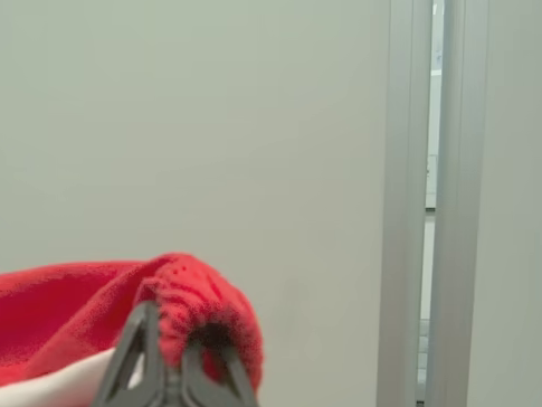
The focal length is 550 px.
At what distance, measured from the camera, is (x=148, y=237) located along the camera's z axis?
558 mm

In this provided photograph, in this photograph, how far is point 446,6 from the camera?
0.508 m

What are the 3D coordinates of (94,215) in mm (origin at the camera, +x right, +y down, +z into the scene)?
(-187, 11, 568)

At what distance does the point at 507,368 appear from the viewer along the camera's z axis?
52.2 cm

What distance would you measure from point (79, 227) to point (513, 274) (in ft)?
1.365

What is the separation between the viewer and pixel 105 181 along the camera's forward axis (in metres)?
0.564

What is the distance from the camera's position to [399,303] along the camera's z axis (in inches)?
20.57

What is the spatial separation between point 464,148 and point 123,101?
0.318 metres

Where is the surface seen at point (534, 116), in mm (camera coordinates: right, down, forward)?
(216, -70, 521)

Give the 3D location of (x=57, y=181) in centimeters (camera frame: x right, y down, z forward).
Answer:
(-23.0, -2.6, 57.3)

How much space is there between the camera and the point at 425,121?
509 mm

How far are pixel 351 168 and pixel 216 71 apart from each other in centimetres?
15.8

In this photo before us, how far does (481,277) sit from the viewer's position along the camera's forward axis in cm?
52.4

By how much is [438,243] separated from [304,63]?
19.9 centimetres

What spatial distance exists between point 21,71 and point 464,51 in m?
0.431

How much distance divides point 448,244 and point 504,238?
47 mm

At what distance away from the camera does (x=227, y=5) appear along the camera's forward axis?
542 millimetres

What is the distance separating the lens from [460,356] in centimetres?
52.8
